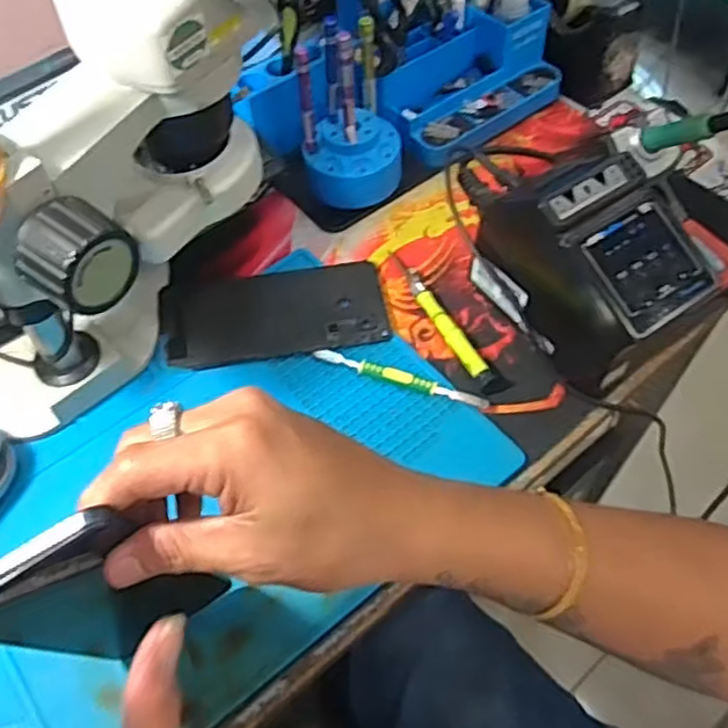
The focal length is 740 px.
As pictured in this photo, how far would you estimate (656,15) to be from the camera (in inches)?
66.09

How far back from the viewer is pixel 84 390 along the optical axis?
1.562 feet

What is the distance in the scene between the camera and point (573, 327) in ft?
1.59

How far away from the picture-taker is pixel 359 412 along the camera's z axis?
49.0cm

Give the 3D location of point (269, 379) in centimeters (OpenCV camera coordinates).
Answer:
(-6.6, 0.9, 50.1)

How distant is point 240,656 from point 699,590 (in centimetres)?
23.2

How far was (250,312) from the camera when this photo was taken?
0.53 meters

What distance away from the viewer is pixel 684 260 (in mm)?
446

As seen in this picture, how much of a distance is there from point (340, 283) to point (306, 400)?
99mm

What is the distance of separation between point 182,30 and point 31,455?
10.98 inches

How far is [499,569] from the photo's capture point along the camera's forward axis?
31.1 cm

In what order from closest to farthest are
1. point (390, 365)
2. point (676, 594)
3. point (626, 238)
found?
point (676, 594), point (626, 238), point (390, 365)

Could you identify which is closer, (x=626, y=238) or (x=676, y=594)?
(x=676, y=594)

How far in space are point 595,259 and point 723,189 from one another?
23.0 centimetres

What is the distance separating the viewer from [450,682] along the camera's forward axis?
550mm

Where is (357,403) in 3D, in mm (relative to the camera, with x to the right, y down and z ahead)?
(-6, 24, 491)

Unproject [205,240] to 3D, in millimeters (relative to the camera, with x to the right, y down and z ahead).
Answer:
(-125, -98, 567)

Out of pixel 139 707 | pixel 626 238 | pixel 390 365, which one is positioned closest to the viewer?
pixel 139 707

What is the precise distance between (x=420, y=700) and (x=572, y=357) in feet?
0.89

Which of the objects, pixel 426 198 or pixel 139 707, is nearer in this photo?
pixel 139 707

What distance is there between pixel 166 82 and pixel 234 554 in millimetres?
242

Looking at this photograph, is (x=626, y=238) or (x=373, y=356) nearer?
(x=626, y=238)

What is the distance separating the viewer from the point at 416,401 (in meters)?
0.49
